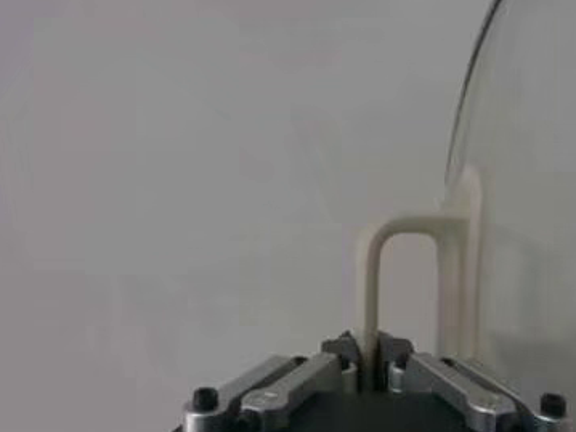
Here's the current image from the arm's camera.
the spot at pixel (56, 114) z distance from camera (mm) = 631
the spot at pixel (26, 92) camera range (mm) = 627
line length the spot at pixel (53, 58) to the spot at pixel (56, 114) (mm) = 62
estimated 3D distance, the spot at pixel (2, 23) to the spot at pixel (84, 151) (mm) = 160
